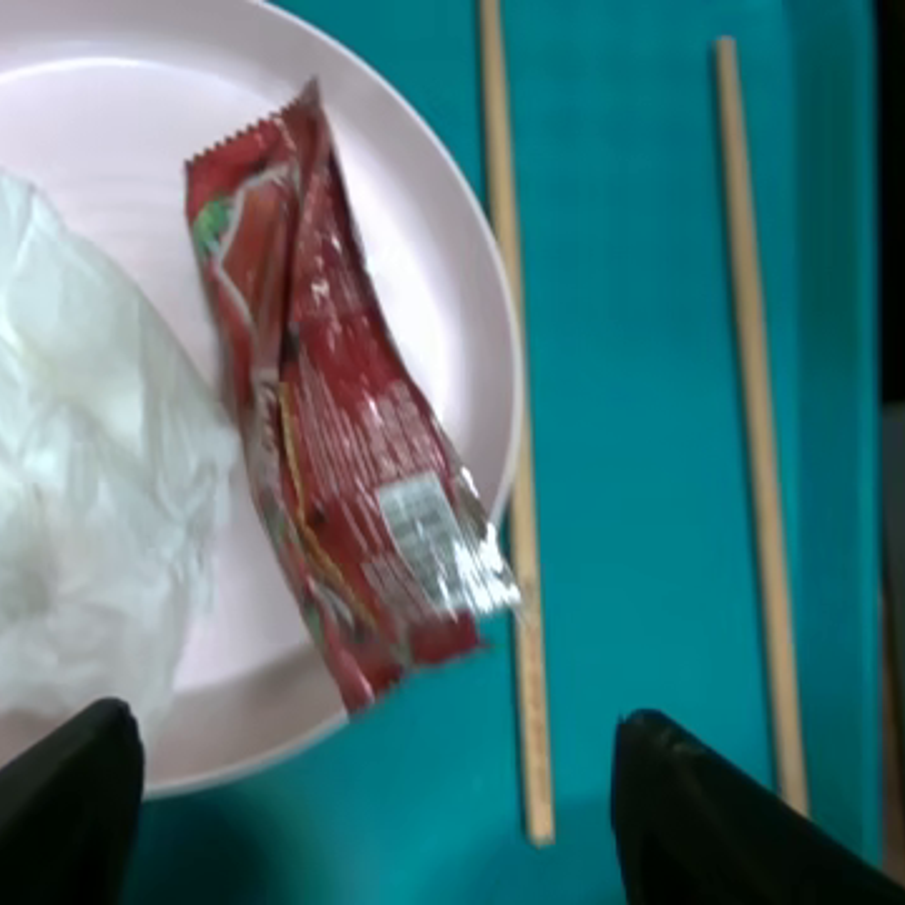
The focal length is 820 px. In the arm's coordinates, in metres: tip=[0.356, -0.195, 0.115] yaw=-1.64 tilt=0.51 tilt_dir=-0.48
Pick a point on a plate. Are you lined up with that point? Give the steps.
Plate: pixel (81, 89)
Going straight down, the gripper lands at: (308, 640)
Offset right in the picture ≈ -0.048 m
Offset up in the picture ≈ 0.120 m
Picture right, in the arm's axes = (cos(yaw), sin(yaw)) = (cos(-1.64), sin(-1.64)) = (-0.069, -0.998)
Picture up, in the arm's axes = (-sin(yaw), cos(yaw)) = (0.998, -0.069)
Move = offset right * picture right + offset up * picture up = -0.048 * (-0.069, -0.998) + 0.120 * (0.998, -0.069) = (0.123, 0.040) m
Goal = tip + move = (0.356, -0.195) + (0.123, 0.040) = (0.479, -0.155) m
Distance to move = sqrt(0.123^2 + 0.040^2) = 0.129 m
Lined up (within 0.02 m)? 0.129 >= 0.02, so no
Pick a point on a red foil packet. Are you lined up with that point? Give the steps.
Red foil packet: pixel (370, 511)
Going straight down, the gripper lands at: (308, 640)
Offset right in the picture ≈ 0.020 m
Offset up in the picture ≈ 0.021 m
Picture right, in the arm's axes = (cos(yaw), sin(yaw)) = (cos(-1.64), sin(-1.64)) = (-0.069, -0.998)
Picture up, in the arm's axes = (-sin(yaw), cos(yaw)) = (0.998, -0.069)
Move = offset right * picture right + offset up * picture up = 0.020 * (-0.069, -0.998) + 0.021 * (0.998, -0.069) = (0.020, -0.021) m
Goal = tip + move = (0.356, -0.195) + (0.020, -0.021) = (0.376, -0.216) m
Distance to move = sqrt(0.020^2 + (-0.021)^2) = 0.029 m
Lined up (within 0.02 m)? 0.029 >= 0.02, so no
